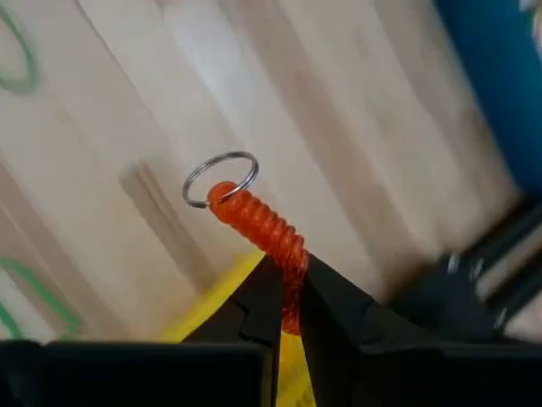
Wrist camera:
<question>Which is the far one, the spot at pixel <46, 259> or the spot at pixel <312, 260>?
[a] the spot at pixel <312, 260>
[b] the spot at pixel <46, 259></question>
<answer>[b]</answer>
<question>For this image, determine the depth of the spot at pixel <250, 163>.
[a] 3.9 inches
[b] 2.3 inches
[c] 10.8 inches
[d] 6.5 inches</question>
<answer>[c]</answer>
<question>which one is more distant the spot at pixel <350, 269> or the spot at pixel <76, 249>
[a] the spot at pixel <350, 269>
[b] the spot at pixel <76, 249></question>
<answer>[a]</answer>
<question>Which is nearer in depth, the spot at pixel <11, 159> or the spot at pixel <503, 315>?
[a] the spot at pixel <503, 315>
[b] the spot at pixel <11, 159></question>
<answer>[b]</answer>
